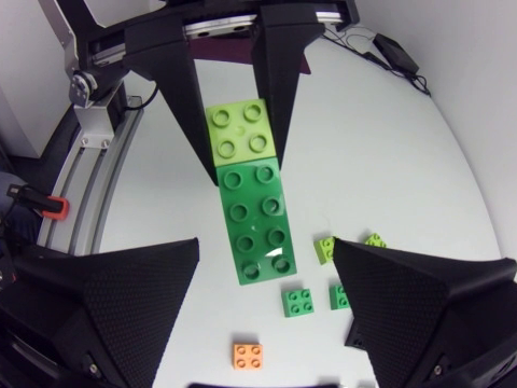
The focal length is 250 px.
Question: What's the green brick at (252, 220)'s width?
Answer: That'd be about 1.2 in.

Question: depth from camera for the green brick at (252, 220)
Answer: It's roughly 4.7 in from the lens.

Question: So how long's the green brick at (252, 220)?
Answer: 2.4 in or so.

